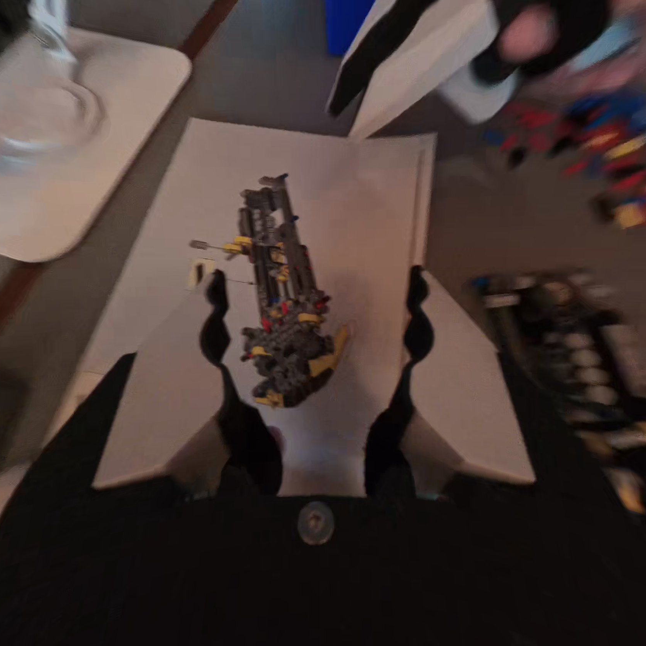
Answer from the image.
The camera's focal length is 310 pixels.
- the depth at the spot at pixel (509, 64) (centimeters)? Number only.
= 12.5
- In terms of depth, which comes first from the camera: the spot at pixel (582, 219) or the spot at pixel (306, 102)?
= spot at pixel (582, 219)
- Check if the spot at pixel (342, 436) is closer to camera than the spot at pixel (568, 487). Return a boolean.
= False
